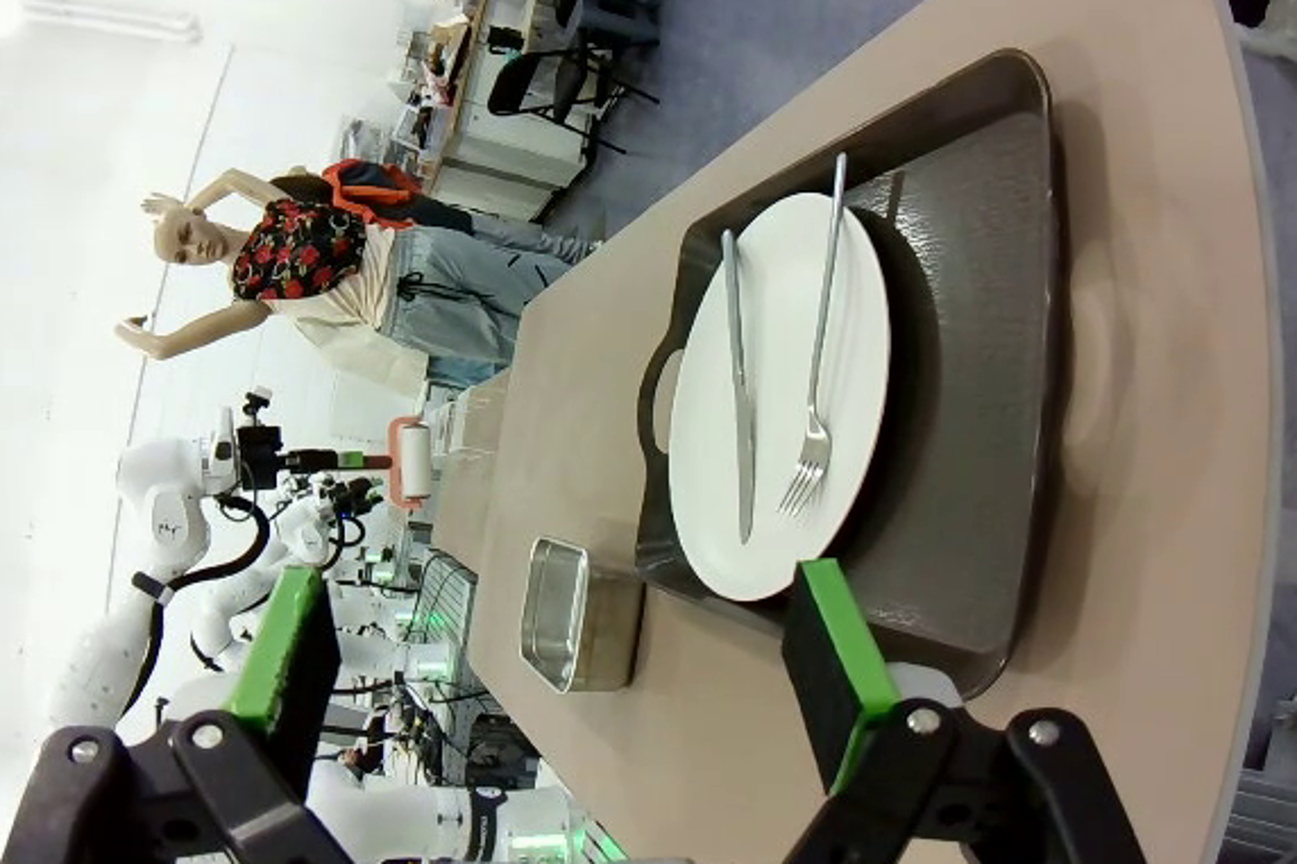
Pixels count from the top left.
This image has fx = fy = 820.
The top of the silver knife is 1.1 in above the tabletop.
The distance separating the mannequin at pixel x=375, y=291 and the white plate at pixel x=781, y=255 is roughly 63.2 in.
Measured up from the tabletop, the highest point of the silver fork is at 0.8 in.
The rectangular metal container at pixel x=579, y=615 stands 2.3 in high.
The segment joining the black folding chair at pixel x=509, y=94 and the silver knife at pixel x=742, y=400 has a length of 123.3 in.
